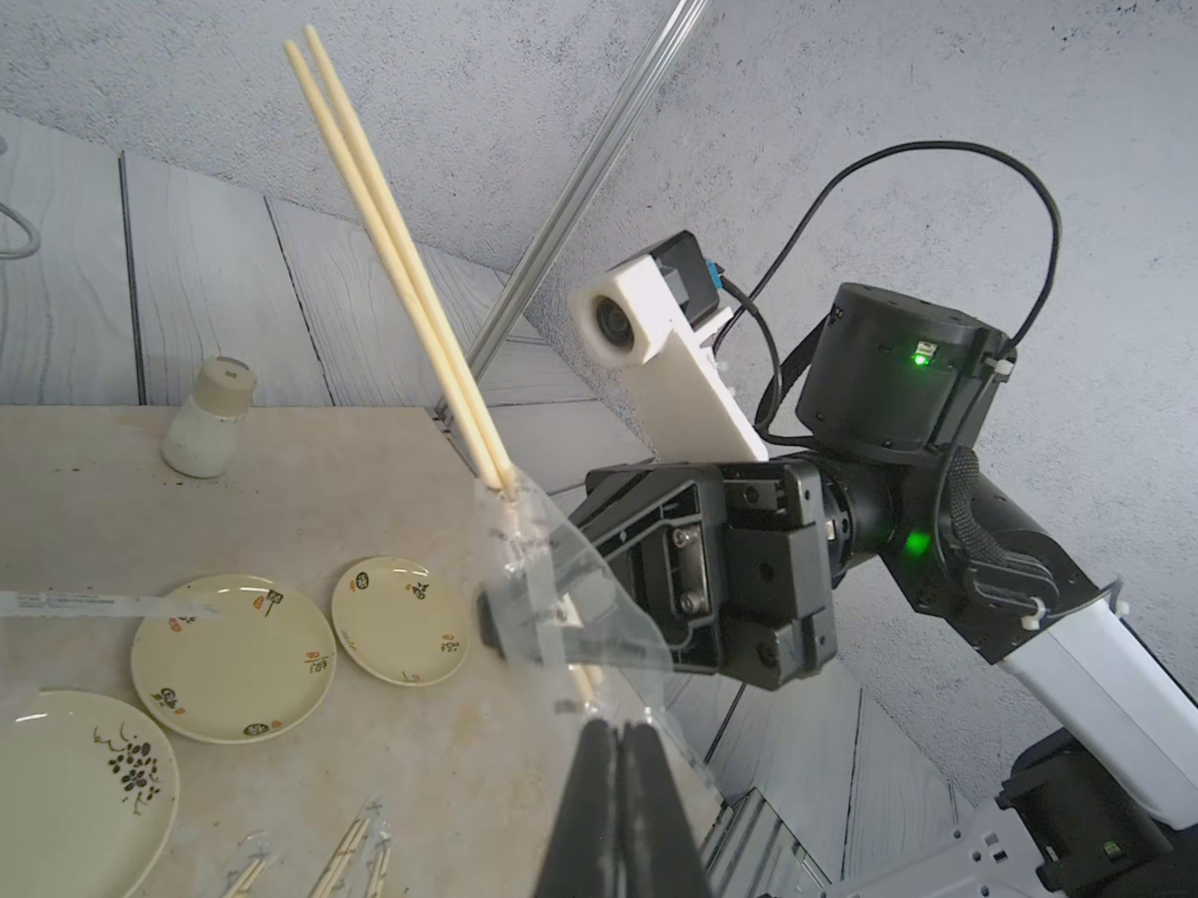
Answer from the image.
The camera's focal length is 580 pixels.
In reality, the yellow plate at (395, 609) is 152 mm wide.
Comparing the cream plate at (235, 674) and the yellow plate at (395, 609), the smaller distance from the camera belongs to the cream plate.
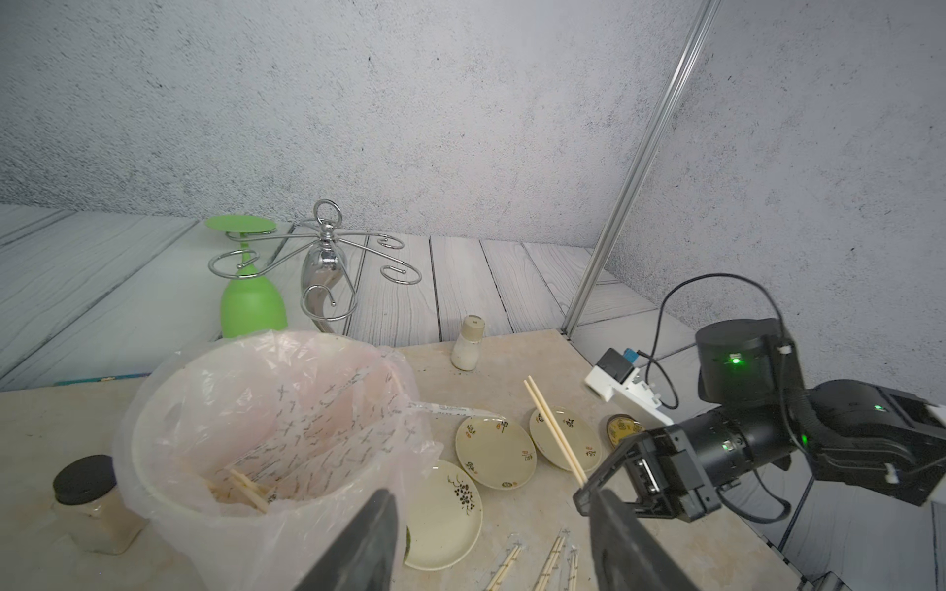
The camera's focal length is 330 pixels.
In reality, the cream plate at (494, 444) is 146 mm wide.
